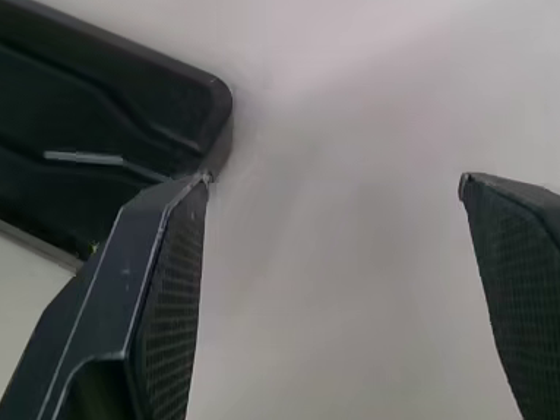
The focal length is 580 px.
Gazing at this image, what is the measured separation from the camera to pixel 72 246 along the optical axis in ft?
0.586

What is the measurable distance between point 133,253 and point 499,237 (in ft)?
0.177

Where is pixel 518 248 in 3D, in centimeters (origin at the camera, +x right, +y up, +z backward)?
(3.3, -0.5, -8.1)

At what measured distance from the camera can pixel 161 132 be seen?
197 mm

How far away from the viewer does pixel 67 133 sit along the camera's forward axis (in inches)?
7.61

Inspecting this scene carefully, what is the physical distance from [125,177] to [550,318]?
0.478 ft

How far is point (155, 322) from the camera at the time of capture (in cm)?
6.6

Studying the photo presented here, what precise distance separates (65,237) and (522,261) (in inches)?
5.54

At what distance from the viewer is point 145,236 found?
7.1 cm

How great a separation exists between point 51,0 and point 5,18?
0.031m

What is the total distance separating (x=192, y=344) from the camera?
0.085 meters

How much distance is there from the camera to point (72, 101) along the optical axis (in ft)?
0.650

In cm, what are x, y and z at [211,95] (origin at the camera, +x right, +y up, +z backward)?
(-2.5, 4.1, -20.6)

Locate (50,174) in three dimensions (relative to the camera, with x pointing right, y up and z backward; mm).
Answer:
(-75, 12, -187)

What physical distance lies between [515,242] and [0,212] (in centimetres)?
15.6

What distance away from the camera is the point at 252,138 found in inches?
8.43

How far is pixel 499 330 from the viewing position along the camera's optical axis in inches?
3.53

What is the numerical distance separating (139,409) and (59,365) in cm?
1.0
